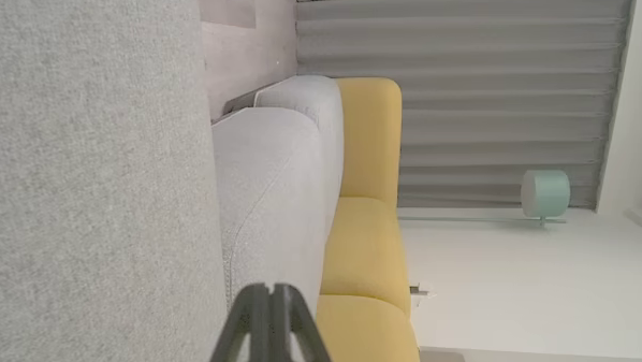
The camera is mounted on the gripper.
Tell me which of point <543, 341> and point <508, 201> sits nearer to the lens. point <543, 341>
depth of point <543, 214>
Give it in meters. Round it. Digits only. 3.3
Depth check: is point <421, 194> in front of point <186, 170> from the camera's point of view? no
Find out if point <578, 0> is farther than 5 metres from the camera no
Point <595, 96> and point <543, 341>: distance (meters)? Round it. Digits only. 2.1
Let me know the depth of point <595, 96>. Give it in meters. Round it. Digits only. 3.7
